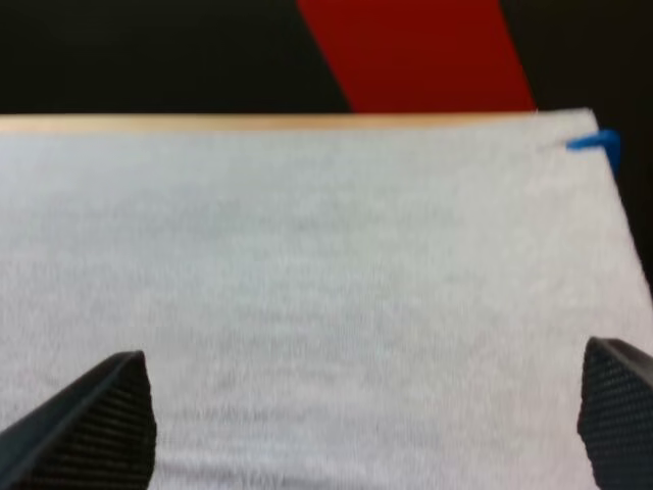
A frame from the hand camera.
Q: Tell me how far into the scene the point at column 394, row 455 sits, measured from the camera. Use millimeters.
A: 401 millimeters
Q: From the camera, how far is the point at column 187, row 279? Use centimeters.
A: 55.3 centimeters
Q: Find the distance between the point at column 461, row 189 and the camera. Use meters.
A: 0.619 meters
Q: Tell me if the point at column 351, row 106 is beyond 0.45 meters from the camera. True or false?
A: true
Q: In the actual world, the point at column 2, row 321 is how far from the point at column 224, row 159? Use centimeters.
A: 28.5 centimeters
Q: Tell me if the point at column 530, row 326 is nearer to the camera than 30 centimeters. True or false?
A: false
